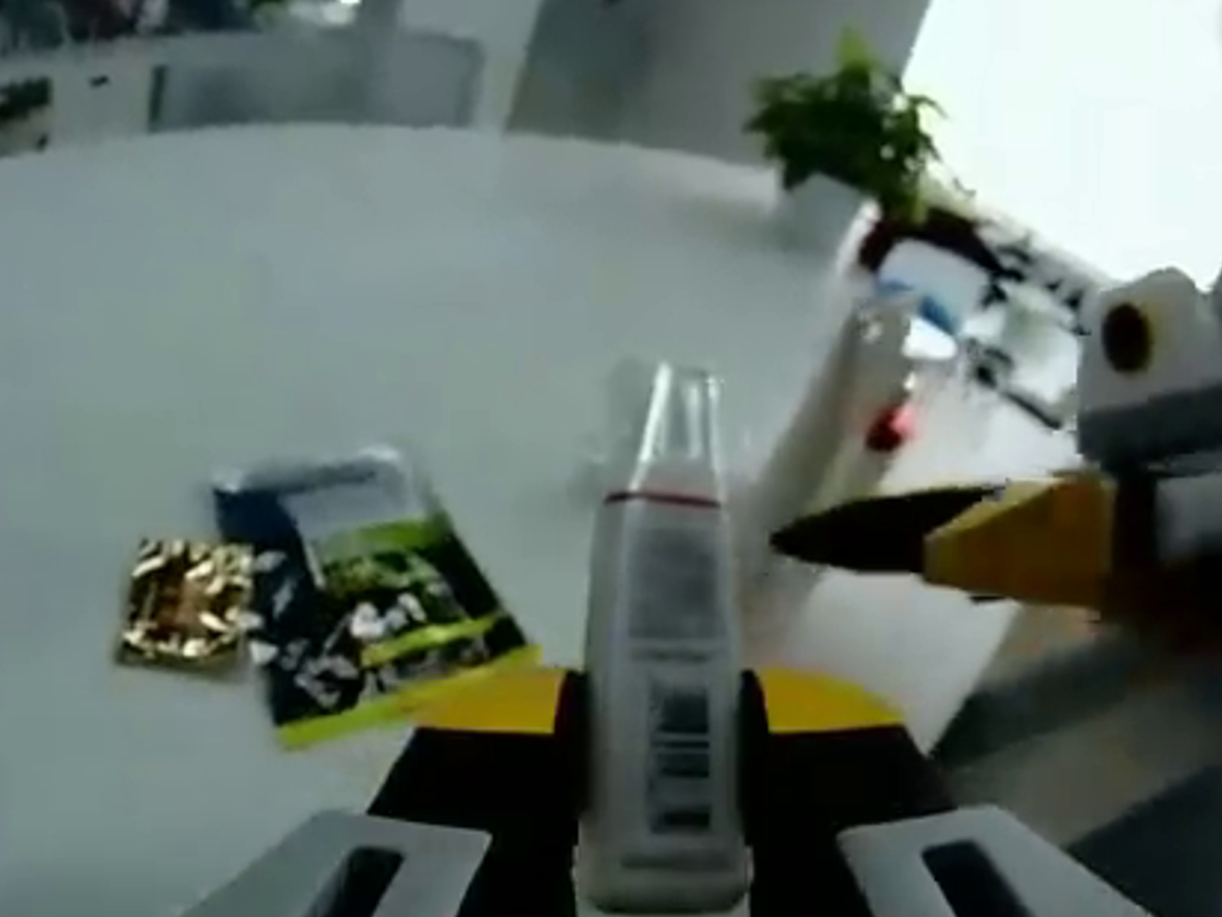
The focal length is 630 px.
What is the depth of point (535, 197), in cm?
82.7
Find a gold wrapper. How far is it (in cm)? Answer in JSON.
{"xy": [194, 592], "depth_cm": 21.6}
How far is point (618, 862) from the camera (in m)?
0.08
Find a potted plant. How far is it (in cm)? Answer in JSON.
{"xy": [846, 132], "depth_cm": 92.7}
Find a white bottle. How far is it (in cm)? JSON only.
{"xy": [659, 850], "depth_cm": 8.1}
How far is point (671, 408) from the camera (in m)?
0.14
